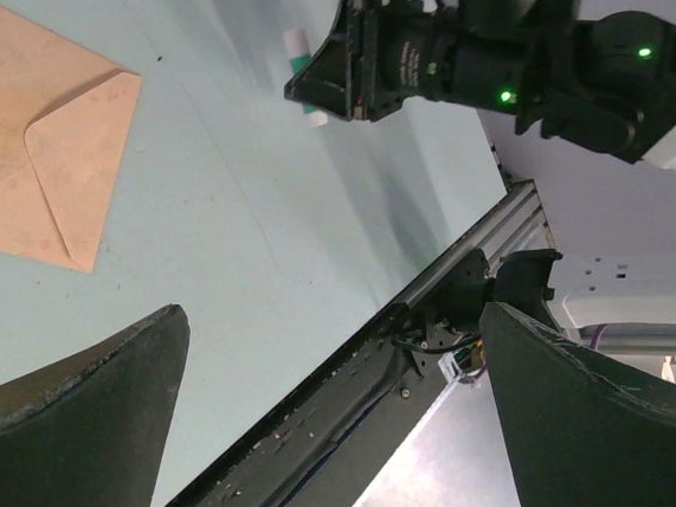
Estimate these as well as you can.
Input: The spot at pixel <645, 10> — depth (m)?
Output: 0.626m.
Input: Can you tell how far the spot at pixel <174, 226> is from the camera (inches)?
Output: 16.2in.
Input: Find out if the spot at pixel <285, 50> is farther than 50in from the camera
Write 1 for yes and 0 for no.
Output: 0
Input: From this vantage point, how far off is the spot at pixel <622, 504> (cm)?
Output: 7.7cm.
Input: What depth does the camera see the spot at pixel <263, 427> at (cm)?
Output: 44.5cm.
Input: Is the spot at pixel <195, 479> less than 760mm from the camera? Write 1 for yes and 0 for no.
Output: 1
